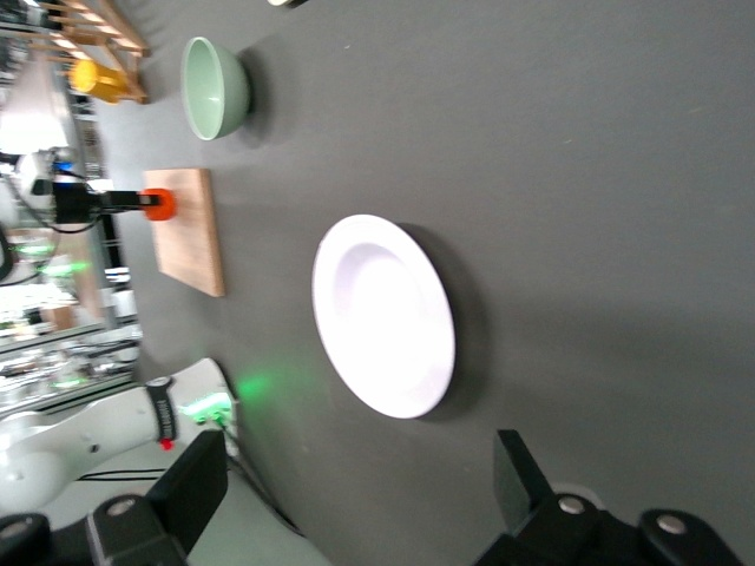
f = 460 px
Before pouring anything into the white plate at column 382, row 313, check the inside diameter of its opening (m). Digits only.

0.198

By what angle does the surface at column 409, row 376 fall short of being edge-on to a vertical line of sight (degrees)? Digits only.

67

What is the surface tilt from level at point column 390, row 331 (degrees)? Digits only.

3

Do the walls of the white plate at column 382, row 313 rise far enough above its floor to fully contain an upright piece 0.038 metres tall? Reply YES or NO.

NO

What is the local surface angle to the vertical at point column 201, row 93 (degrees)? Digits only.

59

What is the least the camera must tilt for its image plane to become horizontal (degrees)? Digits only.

51

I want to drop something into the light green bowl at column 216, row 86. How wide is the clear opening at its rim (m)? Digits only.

0.132

